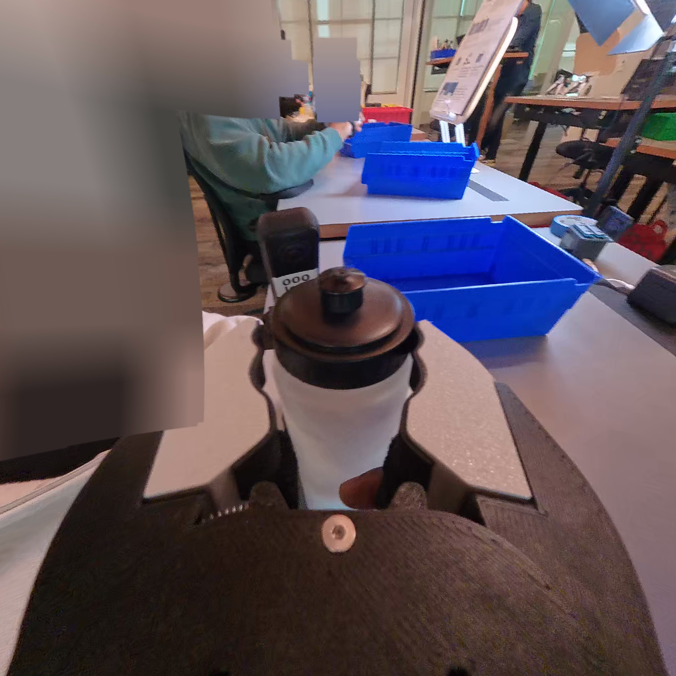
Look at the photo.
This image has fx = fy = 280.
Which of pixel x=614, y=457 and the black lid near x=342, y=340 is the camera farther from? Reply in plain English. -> Pixel x=614, y=457, it's more distant.
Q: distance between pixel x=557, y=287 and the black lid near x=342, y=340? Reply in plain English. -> About 35.6 cm.
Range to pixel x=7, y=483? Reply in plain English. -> Roughly 13.9 cm.
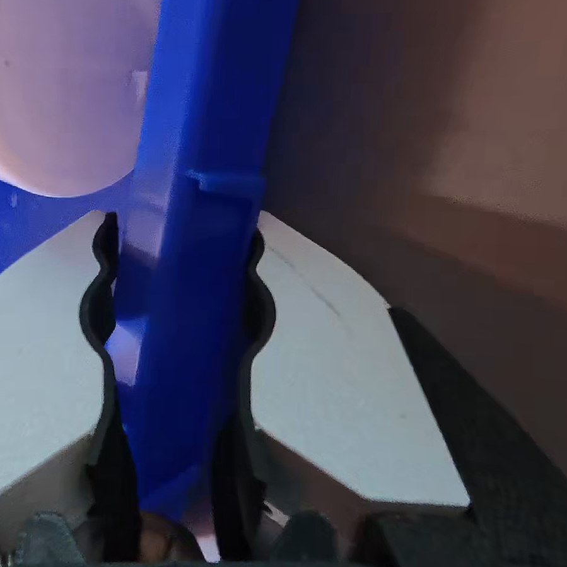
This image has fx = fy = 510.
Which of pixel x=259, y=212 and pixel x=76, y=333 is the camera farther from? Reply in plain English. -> Pixel x=259, y=212, it's more distant.
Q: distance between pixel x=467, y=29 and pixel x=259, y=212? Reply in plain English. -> About 5.8 cm.
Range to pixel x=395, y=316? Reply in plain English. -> Roughly 9.7 cm.
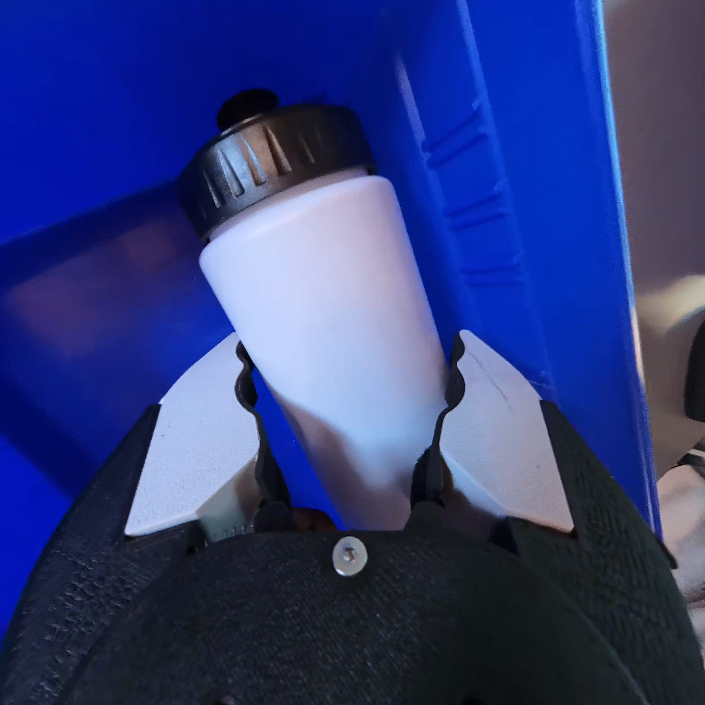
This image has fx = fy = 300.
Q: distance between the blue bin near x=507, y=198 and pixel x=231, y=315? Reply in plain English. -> About 9.4 cm.
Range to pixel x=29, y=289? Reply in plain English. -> Roughly 11.4 cm.
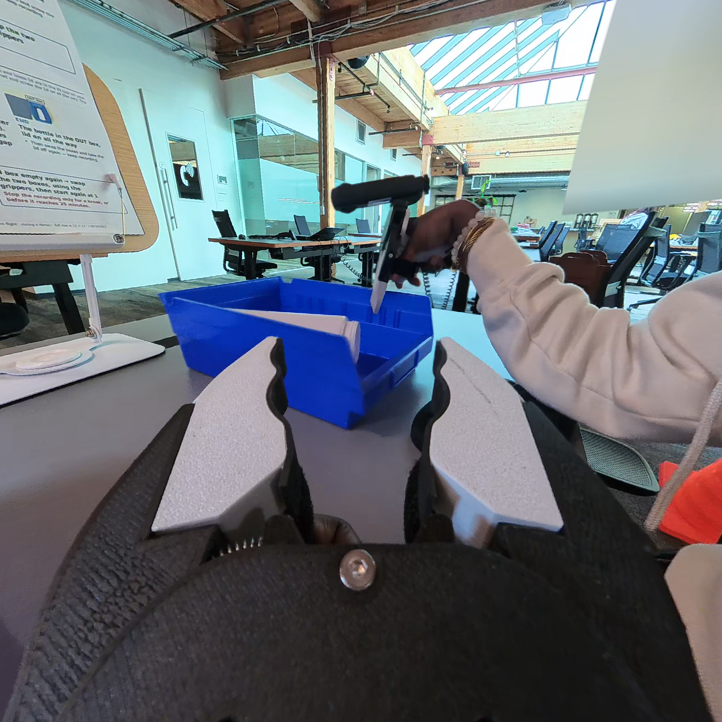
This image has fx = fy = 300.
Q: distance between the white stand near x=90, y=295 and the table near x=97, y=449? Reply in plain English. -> About 29.7 cm.
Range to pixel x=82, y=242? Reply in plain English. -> Roughly 37.3 cm.
